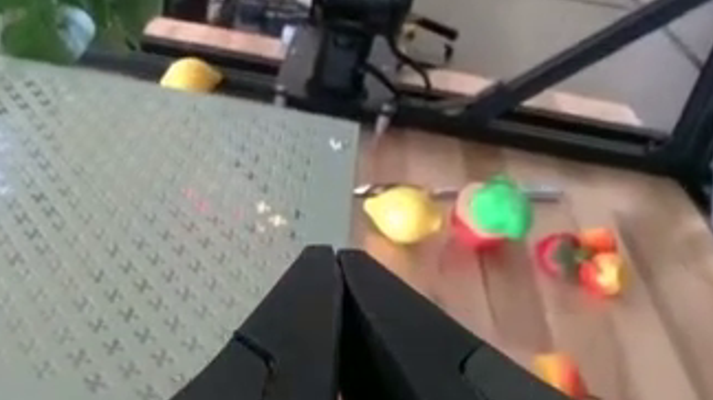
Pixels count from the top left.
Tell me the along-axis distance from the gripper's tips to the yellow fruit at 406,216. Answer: 40.3 centimeters
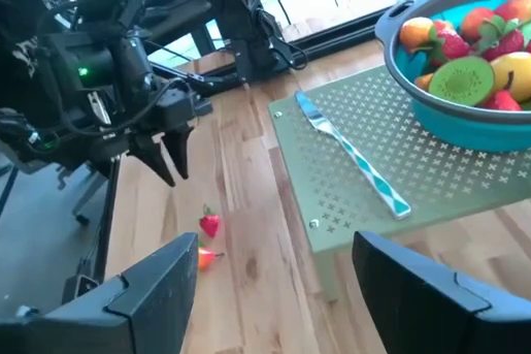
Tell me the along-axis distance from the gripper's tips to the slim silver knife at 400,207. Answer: 17.7 centimeters
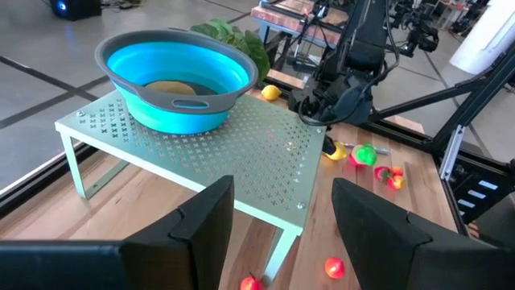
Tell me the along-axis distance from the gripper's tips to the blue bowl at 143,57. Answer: 30.7 centimeters
